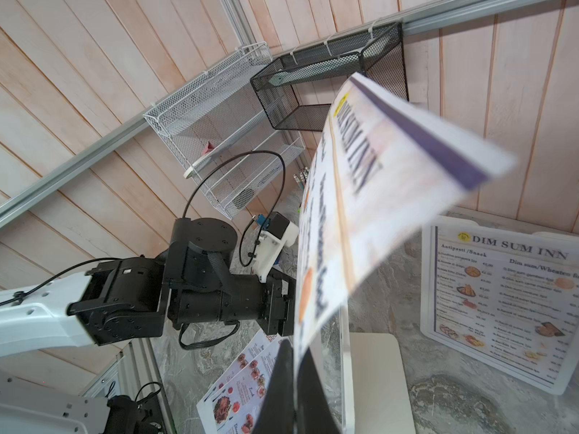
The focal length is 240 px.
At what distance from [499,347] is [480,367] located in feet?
0.162

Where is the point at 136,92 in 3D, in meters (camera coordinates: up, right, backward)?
(0.285, -0.374, -0.599)

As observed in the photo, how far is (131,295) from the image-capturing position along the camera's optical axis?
25.4 centimetres

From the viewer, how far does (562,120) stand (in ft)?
1.178

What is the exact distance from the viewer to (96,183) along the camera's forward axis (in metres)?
0.599

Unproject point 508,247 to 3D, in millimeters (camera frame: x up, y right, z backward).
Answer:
(-33, 257, -279)

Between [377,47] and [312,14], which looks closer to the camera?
[377,47]

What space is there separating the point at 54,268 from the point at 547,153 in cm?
103.8

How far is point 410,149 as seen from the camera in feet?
0.222

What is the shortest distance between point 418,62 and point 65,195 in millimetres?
802

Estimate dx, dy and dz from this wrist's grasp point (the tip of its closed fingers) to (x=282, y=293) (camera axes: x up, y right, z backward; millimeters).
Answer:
(-44, -13, -223)

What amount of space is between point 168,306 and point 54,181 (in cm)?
47.6

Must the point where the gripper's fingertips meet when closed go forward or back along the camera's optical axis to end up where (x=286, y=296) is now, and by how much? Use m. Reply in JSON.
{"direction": "forward", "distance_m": 0.225}

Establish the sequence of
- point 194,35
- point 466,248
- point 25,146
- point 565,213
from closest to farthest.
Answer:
1. point 466,248
2. point 565,213
3. point 25,146
4. point 194,35

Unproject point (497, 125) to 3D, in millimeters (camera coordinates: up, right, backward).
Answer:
(153, 373, -423)

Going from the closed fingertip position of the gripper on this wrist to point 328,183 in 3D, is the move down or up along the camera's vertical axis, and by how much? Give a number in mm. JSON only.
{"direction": "up", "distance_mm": 62}

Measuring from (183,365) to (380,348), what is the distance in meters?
0.476

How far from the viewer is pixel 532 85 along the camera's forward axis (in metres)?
0.359

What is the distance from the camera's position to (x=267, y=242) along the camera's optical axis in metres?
0.342

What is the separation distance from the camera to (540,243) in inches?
10.07

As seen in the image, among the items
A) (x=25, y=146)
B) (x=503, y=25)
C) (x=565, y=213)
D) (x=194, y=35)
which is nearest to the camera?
(x=503, y=25)

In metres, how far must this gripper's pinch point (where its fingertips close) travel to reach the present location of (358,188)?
0.064

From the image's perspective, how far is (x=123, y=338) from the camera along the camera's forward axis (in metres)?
0.264

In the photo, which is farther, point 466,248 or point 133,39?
point 133,39

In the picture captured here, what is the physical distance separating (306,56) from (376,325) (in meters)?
0.547

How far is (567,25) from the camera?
302 mm

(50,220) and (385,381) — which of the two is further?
(50,220)
